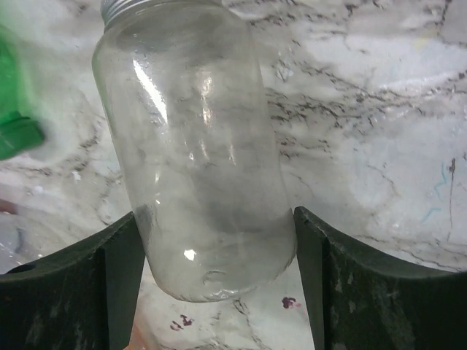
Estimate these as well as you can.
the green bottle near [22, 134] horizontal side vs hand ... left
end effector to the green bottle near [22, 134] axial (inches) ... 2.3
